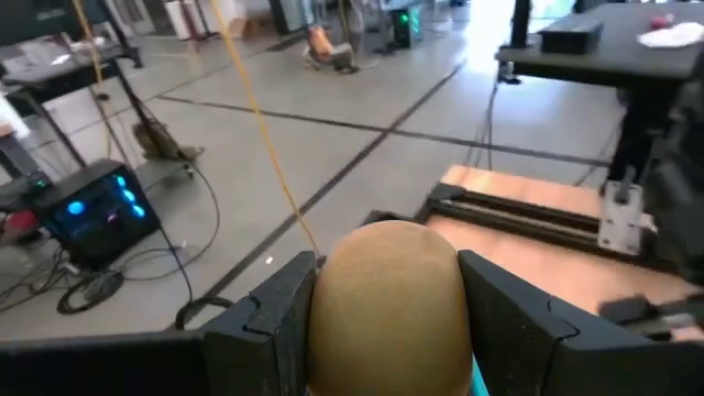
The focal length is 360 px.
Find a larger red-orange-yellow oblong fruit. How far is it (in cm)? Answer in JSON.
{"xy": [389, 348], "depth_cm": 8.4}
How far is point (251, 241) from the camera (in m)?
2.08
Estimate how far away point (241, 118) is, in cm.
363.5
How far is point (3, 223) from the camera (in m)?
2.24
